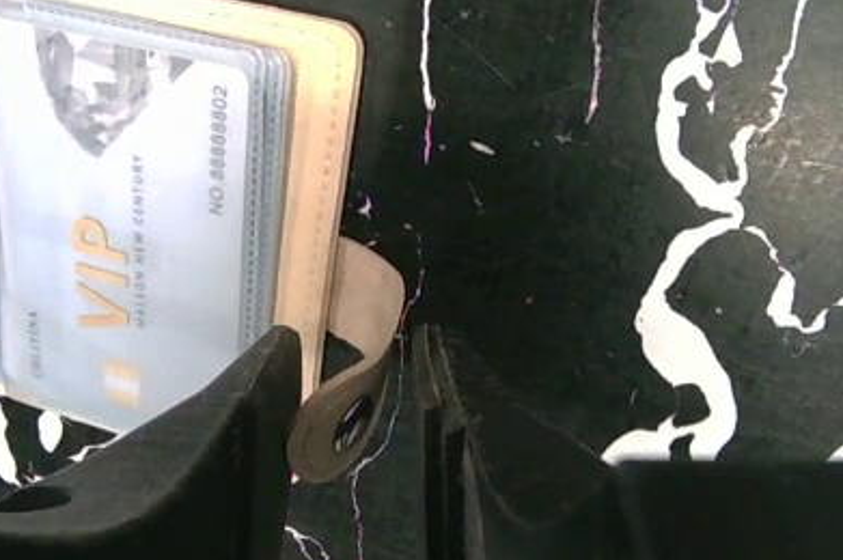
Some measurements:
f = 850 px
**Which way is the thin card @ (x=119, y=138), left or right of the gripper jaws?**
left

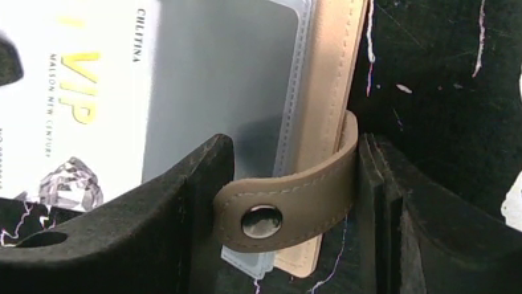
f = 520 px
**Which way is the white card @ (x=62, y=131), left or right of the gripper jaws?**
left

